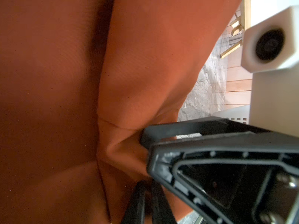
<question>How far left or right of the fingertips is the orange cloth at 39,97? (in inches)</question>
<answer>About 2.0 in to the left, I think.</answer>
